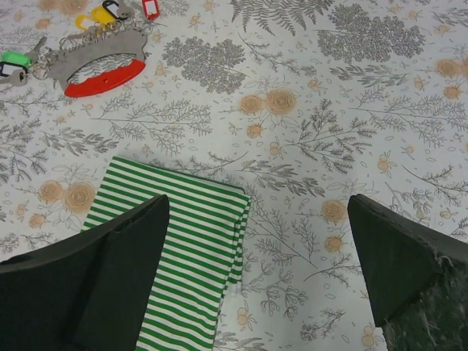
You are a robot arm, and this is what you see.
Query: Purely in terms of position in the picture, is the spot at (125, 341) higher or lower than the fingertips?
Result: Lower.
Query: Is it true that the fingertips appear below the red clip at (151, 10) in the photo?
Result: Yes.
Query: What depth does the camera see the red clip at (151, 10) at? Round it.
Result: 48cm.
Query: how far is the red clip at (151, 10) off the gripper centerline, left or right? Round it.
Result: Left by 17cm.
